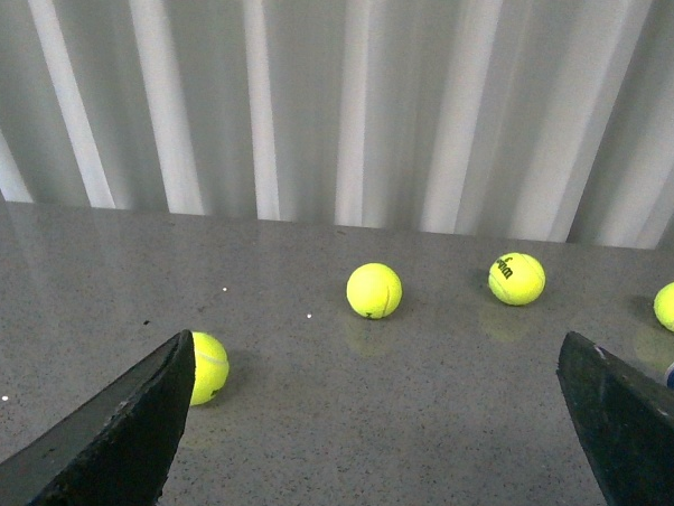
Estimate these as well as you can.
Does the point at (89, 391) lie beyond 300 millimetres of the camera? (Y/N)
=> Y
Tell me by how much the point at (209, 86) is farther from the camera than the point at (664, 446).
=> ~612 millimetres
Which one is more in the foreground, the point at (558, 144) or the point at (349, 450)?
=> the point at (349, 450)
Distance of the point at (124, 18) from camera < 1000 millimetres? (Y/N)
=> Y
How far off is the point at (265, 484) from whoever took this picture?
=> ~360 millimetres
